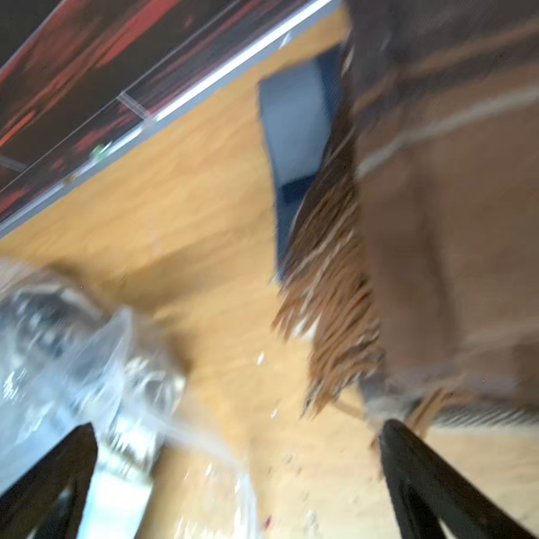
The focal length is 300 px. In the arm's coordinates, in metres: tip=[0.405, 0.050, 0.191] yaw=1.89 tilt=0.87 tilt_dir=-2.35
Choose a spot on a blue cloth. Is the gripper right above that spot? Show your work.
Blue cloth: at (298, 126)
Spot straight below the gripper: (328, 395)
Gap right in the image: about -0.004 m
Gap up in the image: about 0.211 m
Image right, in the arm's axes = (cos(yaw), sin(yaw)) = (cos(1.89), sin(1.89)) = (-0.314, 0.949)
Image up, in the arm's axes = (-sin(yaw), cos(yaw)) = (-0.949, -0.314)
Move = gap right * image right + gap up * image up = -0.004 * (-0.314, 0.949) + 0.211 * (-0.949, -0.314) = (-0.199, -0.070) m
Goal = tip + move = (0.405, 0.050) + (-0.199, -0.070) = (0.206, -0.020) m
Length of the move = sqrt((-0.199)^2 + (-0.070)^2) = 0.211 m
Lined up (within 0.02 m)? 0.211 >= 0.02, so no
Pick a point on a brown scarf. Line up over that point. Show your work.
Brown scarf: at (493, 234)
Spot straight below the gripper: (328, 395)
Gap right in the image: about 0.098 m
Gap up in the image: about 0.079 m
Image right, in the arm's axes = (cos(yaw), sin(yaw)) = (cos(1.89), sin(1.89)) = (-0.314, 0.949)
Image up, in the arm's axes = (-sin(yaw), cos(yaw)) = (-0.949, -0.314)
Move = gap right * image right + gap up * image up = 0.098 * (-0.314, 0.949) + 0.079 * (-0.949, -0.314) = (-0.106, 0.068) m
Goal = tip + move = (0.405, 0.050) + (-0.106, 0.068) = (0.299, 0.118) m
Length of the move = sqrt((-0.106)^2 + 0.068^2) = 0.126 m
Lined up before the move (within 0.02 m)? 0.126 >= 0.02, so no
